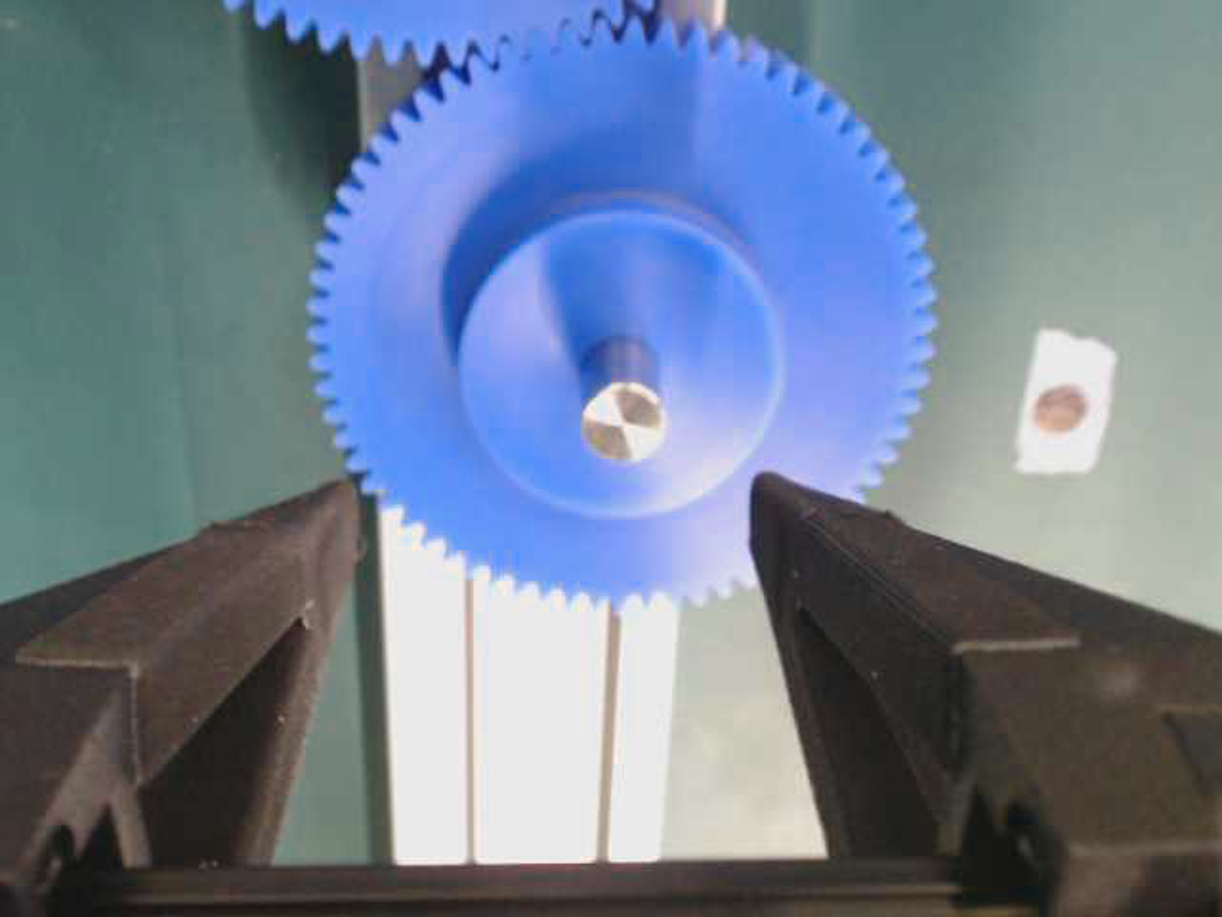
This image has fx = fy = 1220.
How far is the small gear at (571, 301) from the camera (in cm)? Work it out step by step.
True size ≈ 10.2 cm
Opposite edges: (319, 266), (930, 351)
Size in pixels = √((930 − 319)² + (351 − 266)²) = 617 px
Depth = focal length × true size ÷ size in pixels = 1220 × 10.2 ÷ 617 = 20.2 cm
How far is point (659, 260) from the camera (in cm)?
18.6
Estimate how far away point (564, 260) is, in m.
0.186
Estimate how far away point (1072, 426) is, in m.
0.269
